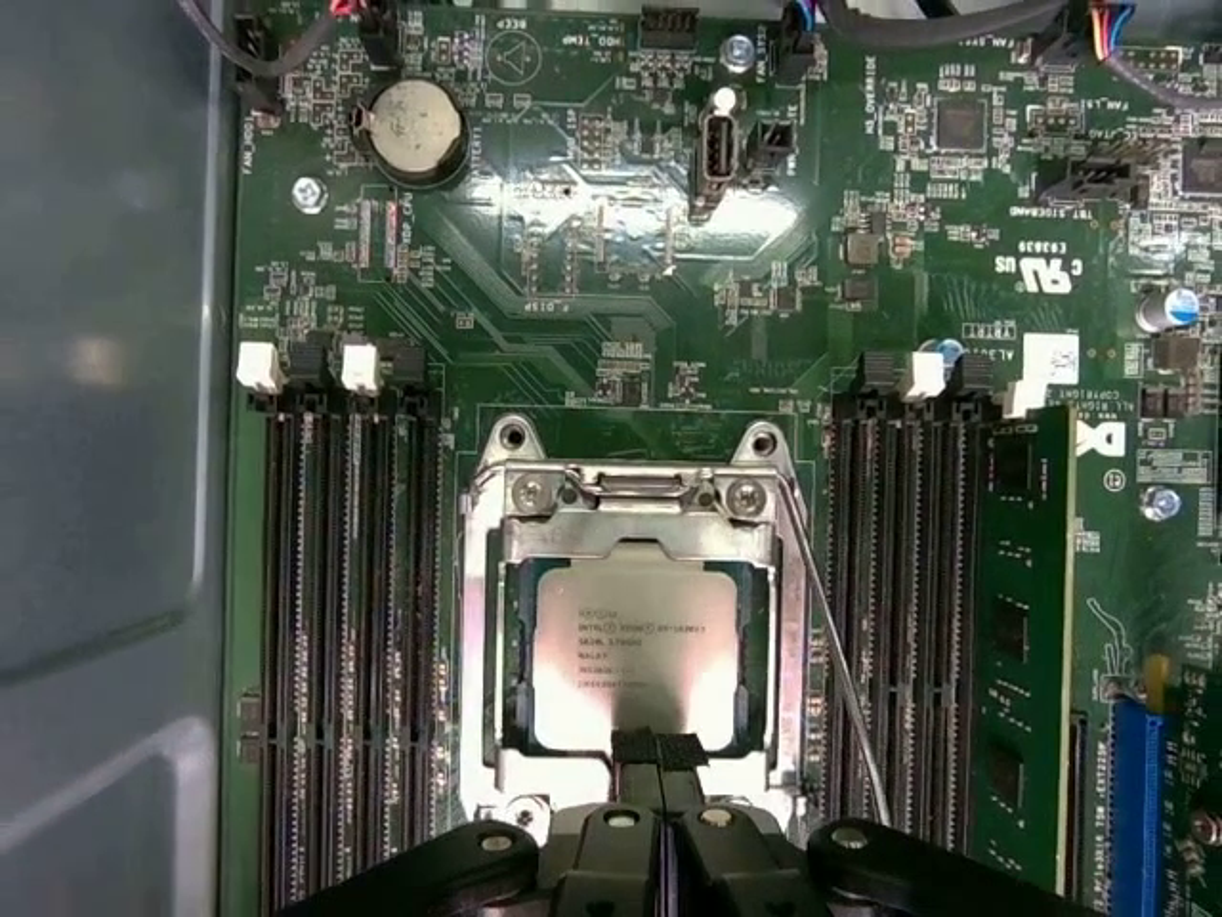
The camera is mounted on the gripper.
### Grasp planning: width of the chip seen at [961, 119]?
approx. 0.5 in

